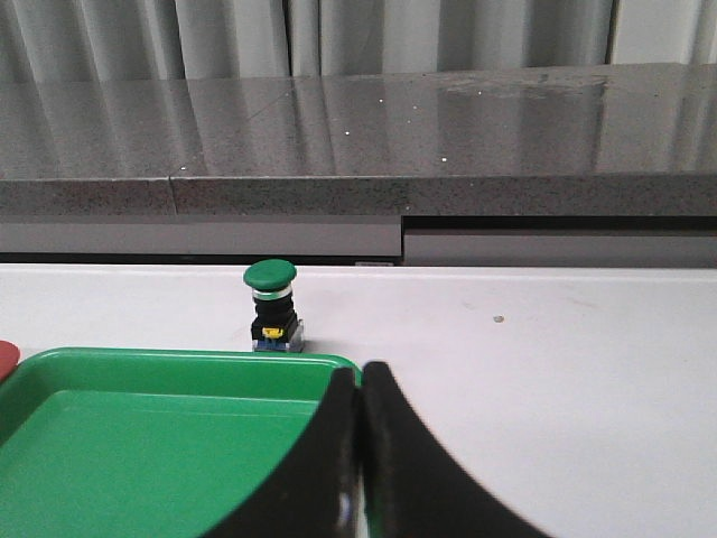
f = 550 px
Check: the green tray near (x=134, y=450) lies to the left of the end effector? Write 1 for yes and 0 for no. 1
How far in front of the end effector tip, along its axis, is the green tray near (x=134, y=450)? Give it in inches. Projected onto the approach axis, the distance from the fingertips to the green tray near (x=134, y=450) comes to 7.4 in.
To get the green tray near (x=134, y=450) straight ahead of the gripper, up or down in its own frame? In the tool frame, pointing straight at the green tray near (x=134, y=450) requires the gripper to move down.
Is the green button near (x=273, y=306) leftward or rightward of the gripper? The lateral correction needed for the green button near (x=273, y=306) is to the left.
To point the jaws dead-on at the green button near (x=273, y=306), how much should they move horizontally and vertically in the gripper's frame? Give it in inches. The sideways and vertical offset from the gripper's axis to the green button near (x=273, y=306) is 2.5 in left and 4.0 in down.
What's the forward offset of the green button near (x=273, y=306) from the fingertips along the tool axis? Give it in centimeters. Along where the gripper points, the separation between its tips and the green button near (x=273, y=306) is 26.1 cm.
